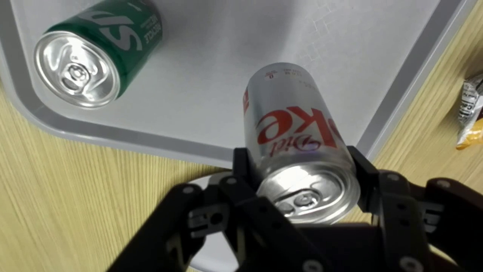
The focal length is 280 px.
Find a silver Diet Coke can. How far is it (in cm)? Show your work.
Position in the image: (294, 132)
Opposite edges: (248, 156), (340, 134)
Span in pixels = sqrt((340 - 248)**2 + (156 - 134)**2) = 95 px
Actual span ~ 5.0 cm
Depth = focal length * actual span / span in pixels = 280 * 5.0 / 95 = 14.7 cm
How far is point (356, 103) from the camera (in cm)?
30.0
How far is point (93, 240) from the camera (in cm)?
47.5
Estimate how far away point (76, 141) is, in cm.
32.6
